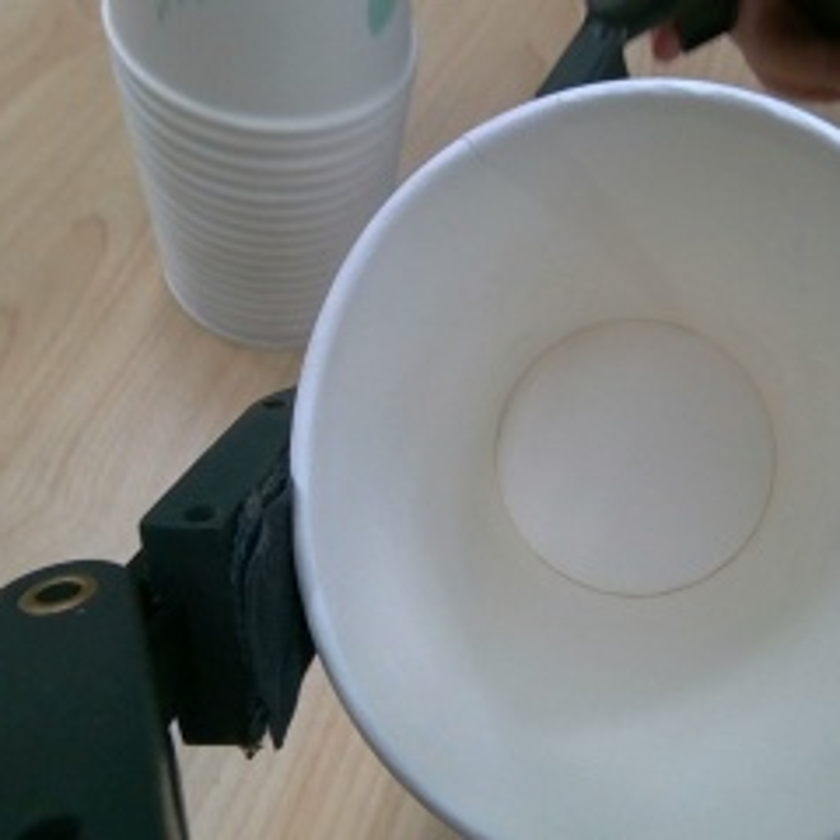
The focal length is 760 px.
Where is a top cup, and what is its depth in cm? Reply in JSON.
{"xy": [278, 64], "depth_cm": 16.0}
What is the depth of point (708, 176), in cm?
8.7
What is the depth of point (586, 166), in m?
0.086
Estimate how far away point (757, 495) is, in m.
0.119
